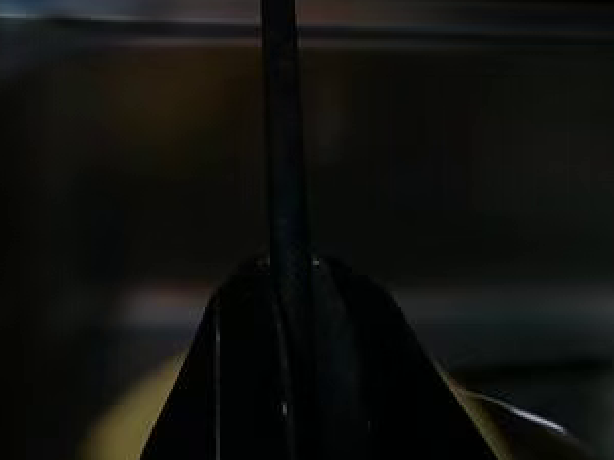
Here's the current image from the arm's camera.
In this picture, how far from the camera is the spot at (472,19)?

41.8 cm

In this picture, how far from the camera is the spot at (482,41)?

42.1 cm

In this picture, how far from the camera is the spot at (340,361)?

8.3 cm

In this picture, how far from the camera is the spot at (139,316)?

43.7 cm

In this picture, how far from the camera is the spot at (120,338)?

42.5 cm

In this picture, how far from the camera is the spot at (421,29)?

40.7 cm

